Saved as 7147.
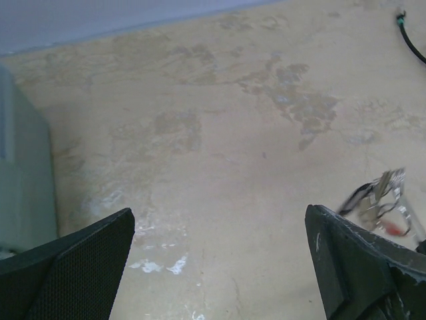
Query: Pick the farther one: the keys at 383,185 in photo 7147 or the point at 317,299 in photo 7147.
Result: the keys at 383,185 in photo 7147
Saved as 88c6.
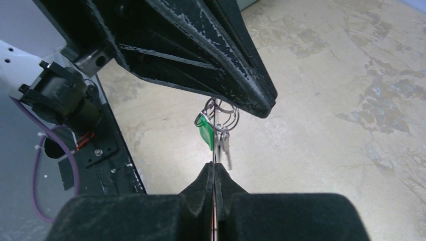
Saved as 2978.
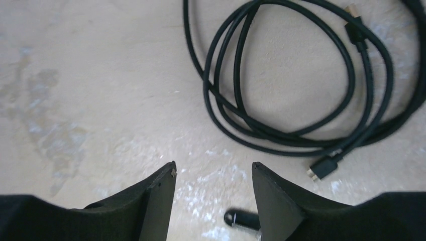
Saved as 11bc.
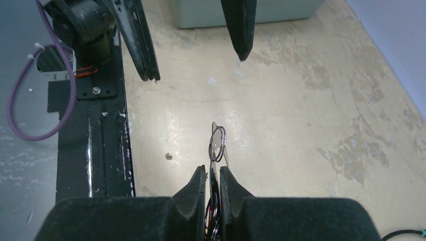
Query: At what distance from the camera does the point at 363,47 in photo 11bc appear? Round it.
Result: approximately 63 centimetres
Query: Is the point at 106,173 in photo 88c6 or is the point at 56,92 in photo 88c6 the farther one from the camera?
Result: the point at 106,173 in photo 88c6
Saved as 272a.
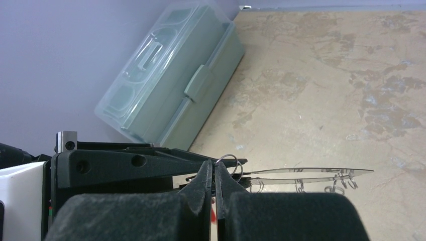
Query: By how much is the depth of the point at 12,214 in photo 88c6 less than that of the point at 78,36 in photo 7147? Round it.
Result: 20 centimetres
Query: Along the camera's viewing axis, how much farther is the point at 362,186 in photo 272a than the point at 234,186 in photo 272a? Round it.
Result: approximately 28 centimetres
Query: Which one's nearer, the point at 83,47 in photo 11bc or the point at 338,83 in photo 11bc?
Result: the point at 83,47 in photo 11bc
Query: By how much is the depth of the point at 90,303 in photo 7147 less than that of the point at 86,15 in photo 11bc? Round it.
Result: 22 centimetres
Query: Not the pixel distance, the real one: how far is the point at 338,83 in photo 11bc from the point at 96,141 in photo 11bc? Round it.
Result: approximately 56 centimetres
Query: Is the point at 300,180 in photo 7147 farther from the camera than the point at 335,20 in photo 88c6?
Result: no
